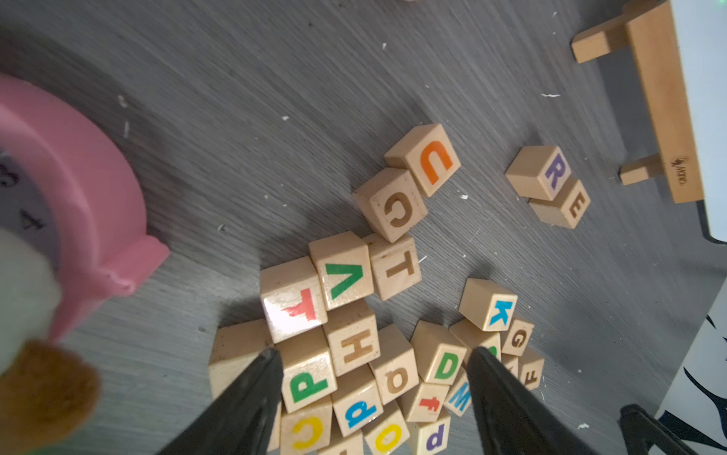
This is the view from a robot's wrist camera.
So is the pink alarm clock closer to the fingertips, or the block at (390,201)? Answer in a sentence.

That would be the block.

